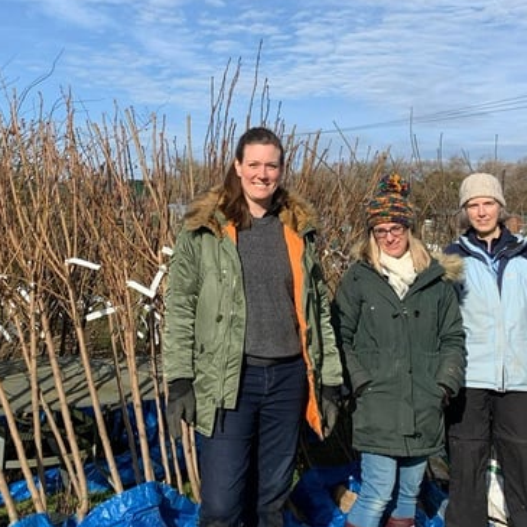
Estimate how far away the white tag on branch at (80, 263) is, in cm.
345.3
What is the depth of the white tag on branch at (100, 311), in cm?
359.8
